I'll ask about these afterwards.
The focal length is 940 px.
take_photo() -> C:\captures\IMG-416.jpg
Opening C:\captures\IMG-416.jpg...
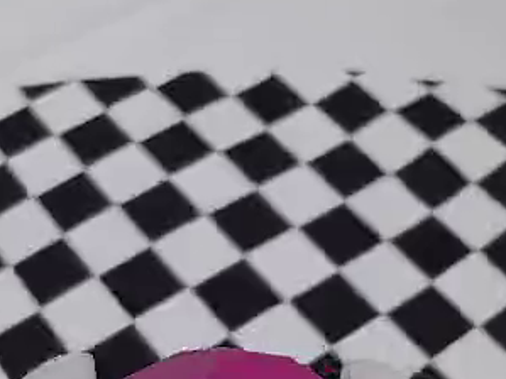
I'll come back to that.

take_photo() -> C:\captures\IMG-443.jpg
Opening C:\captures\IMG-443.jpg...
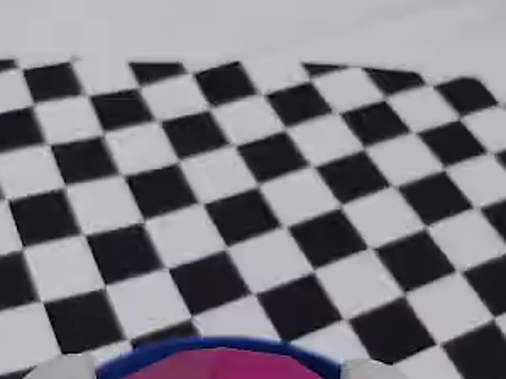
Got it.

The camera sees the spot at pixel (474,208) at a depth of 0.299 m.
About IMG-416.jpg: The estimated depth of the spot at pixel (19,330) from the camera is 0.261 m.
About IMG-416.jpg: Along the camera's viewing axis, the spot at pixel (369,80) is 0.333 m out.
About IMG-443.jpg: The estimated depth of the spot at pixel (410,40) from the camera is 0.360 m.
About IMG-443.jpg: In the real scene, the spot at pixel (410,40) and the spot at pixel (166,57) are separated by 0.096 m, point to point.
